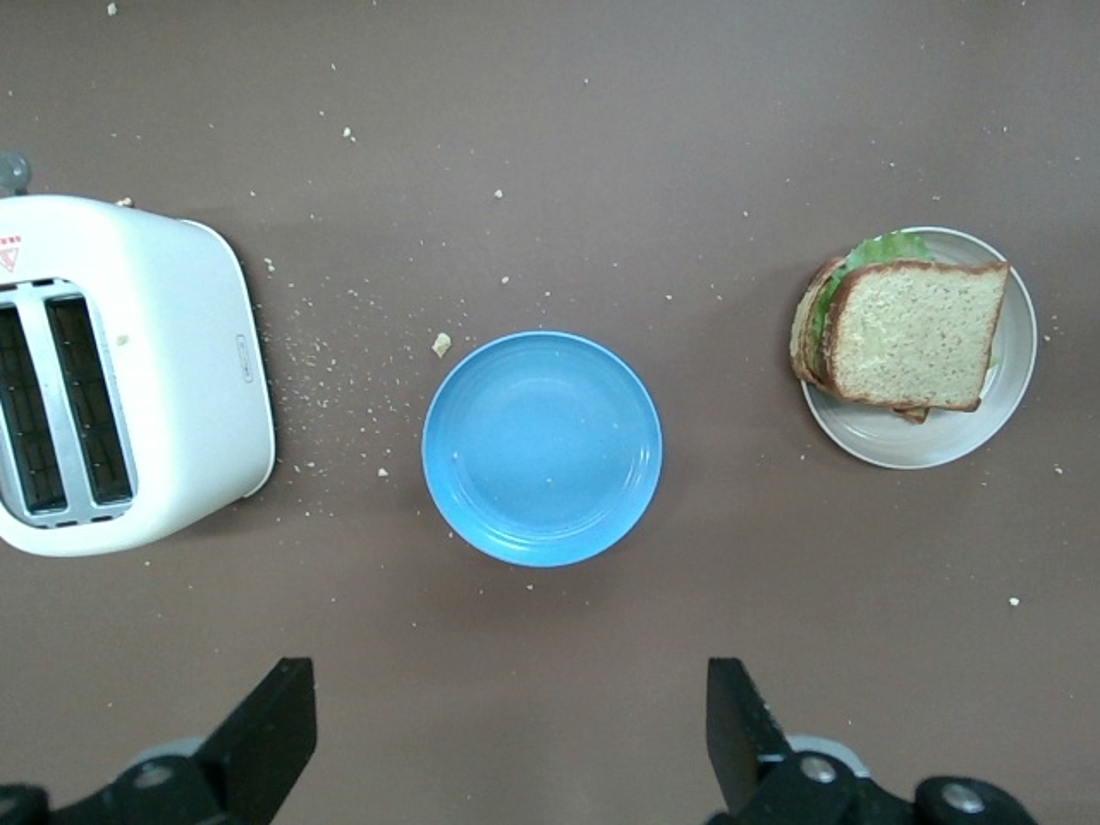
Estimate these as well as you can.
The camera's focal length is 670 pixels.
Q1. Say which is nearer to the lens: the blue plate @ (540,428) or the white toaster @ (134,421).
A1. The white toaster

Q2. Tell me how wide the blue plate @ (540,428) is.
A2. 0.197 m

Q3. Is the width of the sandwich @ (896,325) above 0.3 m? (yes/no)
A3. No

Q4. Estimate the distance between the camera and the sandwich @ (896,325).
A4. 0.479 m

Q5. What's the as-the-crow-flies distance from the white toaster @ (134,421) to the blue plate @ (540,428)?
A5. 0.293 m

